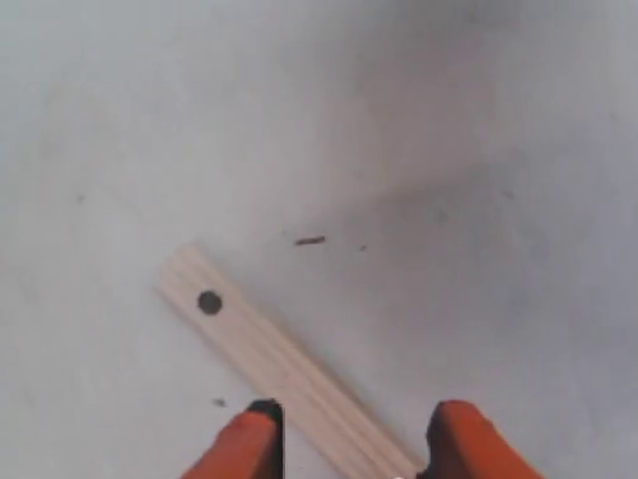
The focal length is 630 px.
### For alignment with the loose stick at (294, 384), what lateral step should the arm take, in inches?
left 0.8

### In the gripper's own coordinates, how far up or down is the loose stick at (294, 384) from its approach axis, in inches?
down 0.8

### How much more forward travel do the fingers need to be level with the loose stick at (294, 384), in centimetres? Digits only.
6.1

